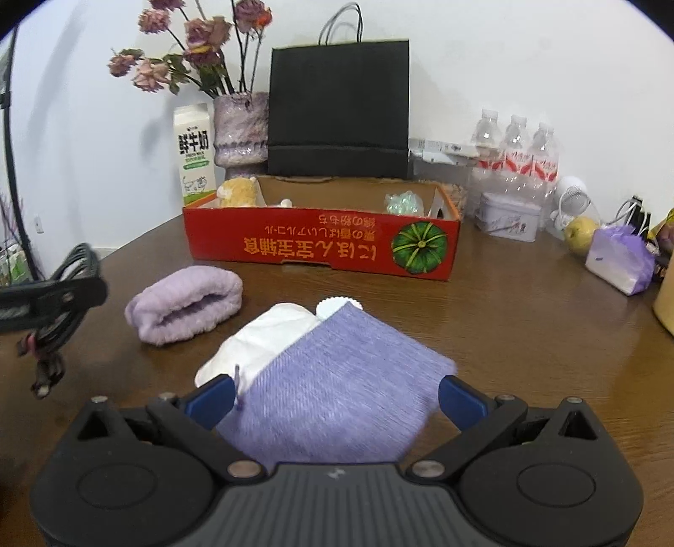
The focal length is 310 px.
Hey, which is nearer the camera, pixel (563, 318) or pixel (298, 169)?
pixel (563, 318)
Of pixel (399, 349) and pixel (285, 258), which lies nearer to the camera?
pixel (399, 349)
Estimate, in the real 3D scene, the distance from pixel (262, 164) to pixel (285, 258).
30.6 cm
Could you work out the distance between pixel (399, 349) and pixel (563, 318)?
20.4 cm
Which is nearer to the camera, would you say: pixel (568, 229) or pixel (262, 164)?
pixel (568, 229)
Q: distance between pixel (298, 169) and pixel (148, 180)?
52.7 cm
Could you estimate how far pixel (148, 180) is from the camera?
73.0 cm
